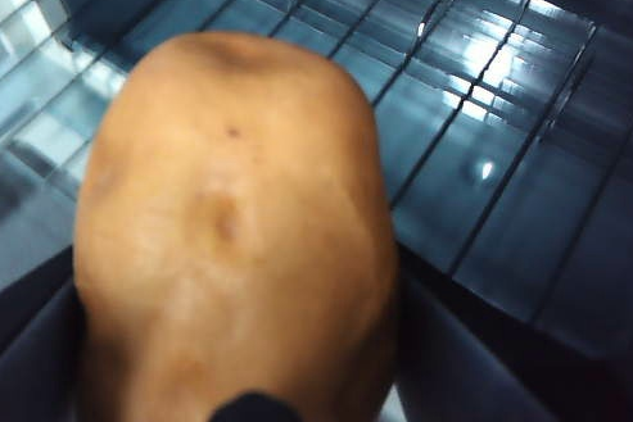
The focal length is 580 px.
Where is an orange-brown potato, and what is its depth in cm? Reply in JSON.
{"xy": [234, 250], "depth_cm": 8.1}
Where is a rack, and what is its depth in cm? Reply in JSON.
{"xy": [476, 73], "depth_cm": 27.0}
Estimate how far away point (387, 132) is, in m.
0.26
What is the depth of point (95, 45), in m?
0.25
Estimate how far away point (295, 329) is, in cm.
8.0
